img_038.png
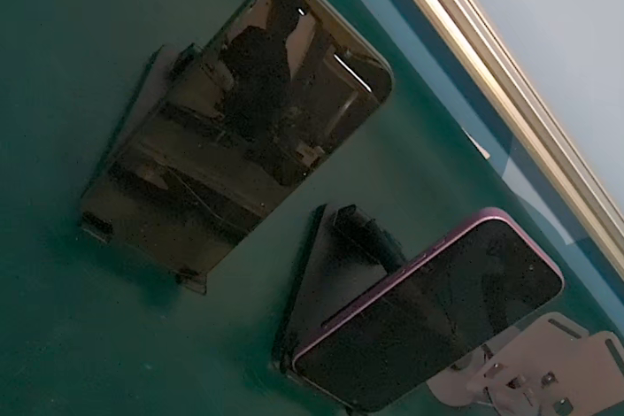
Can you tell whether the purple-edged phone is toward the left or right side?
right

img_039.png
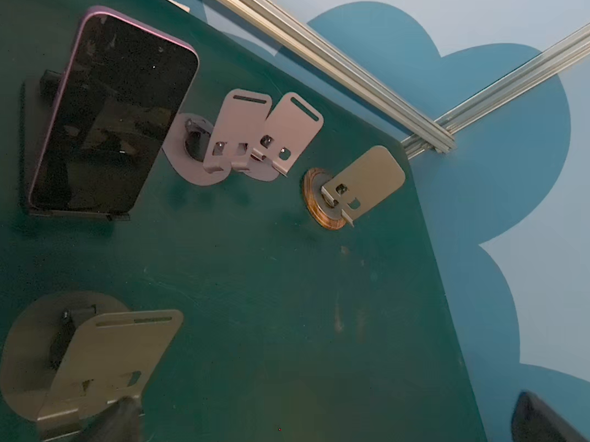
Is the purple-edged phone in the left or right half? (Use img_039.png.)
left

